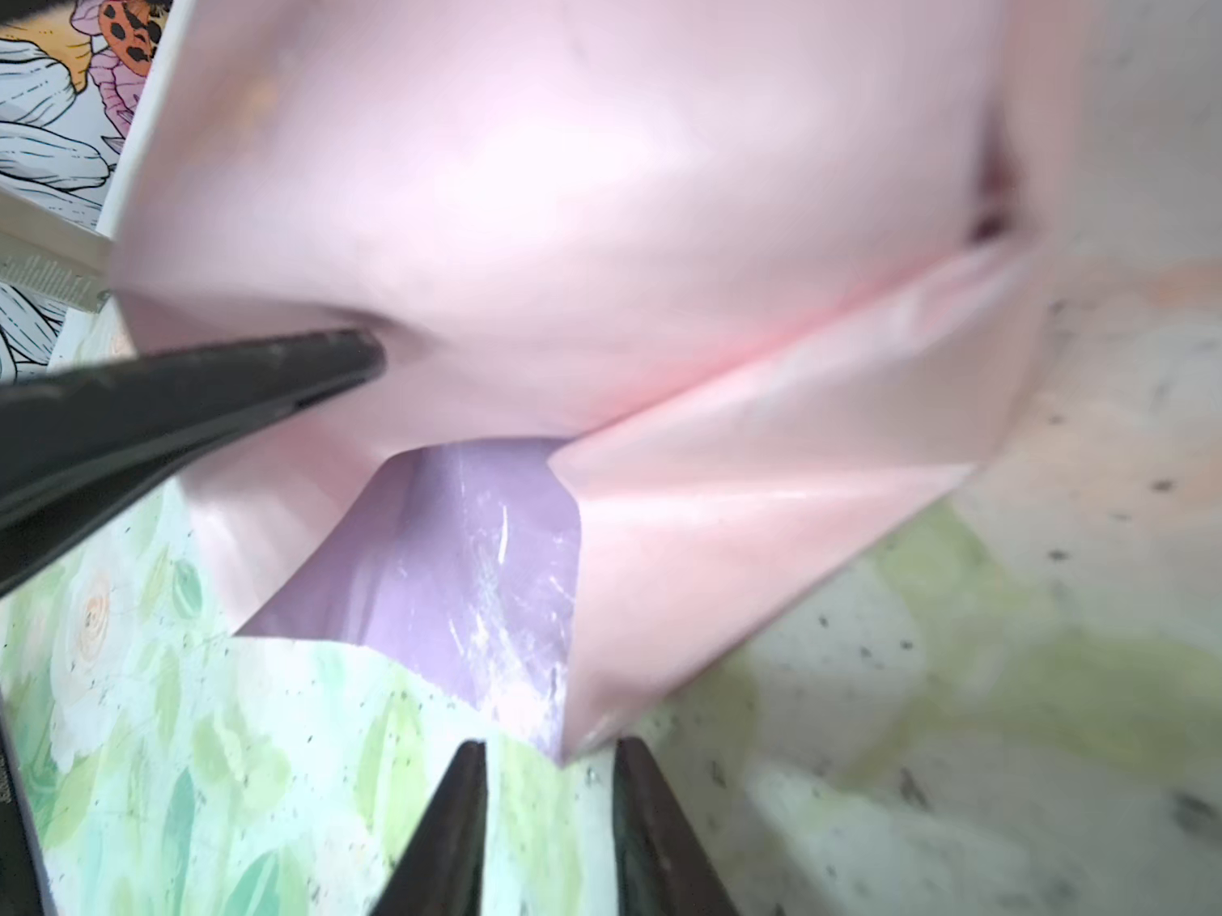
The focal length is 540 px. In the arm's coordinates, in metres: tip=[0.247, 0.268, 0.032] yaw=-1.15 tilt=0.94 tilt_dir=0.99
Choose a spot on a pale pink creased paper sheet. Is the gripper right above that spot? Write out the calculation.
Pale pink creased paper sheet: at (641, 175)
Going straight down, the gripper lands at: (601, 750)
Offset right in the picture ≈ 0.044 m
Offset up in the picture ≈ 0.062 m
Picture right, in the arm's axes = (cos(yaw), sin(yaw)) = (cos(-1.15), sin(-1.15)) = (0.408, -0.913)
Picture up, in the arm's axes = (-sin(yaw), cos(yaw)) = (0.913, 0.408)
Move = offset right × picture right + offset up × picture up = 0.044 × (0.408, -0.913) + 0.062 × (0.913, 0.408) = (0.075, -0.015) m
Target = tip + move = (0.247, 0.268) + (0.075, -0.015) = (0.322, 0.253) m
Distance to move = √(0.075² + (-0.015)²) = 0.076 m
Lined up (within 0.02 m)? 0.076 ≥ 0.02, so no
